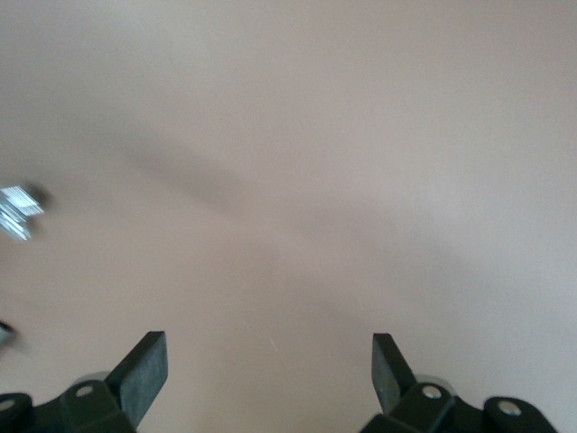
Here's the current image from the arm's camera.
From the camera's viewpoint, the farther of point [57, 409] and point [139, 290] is point [139, 290].
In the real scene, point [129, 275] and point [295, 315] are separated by 0.16 meters, point to point.
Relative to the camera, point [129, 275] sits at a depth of 0.32 meters.
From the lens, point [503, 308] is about 0.35 meters away.
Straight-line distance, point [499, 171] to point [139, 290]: 0.35 meters.
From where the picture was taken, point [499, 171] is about 0.31 meters away.
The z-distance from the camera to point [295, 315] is 0.34 meters.
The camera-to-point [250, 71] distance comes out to 0.28 meters.
